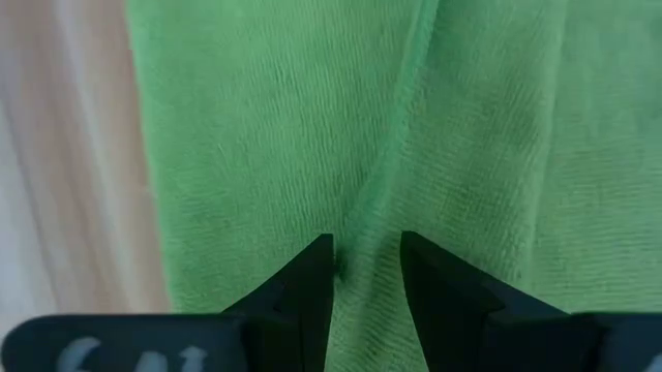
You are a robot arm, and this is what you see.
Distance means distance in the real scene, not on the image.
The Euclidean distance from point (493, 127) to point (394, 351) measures 8.1 centimeters.
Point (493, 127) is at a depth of 10.9 centimeters.
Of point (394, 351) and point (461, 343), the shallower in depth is point (461, 343).
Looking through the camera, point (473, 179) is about 11.0 centimeters away.
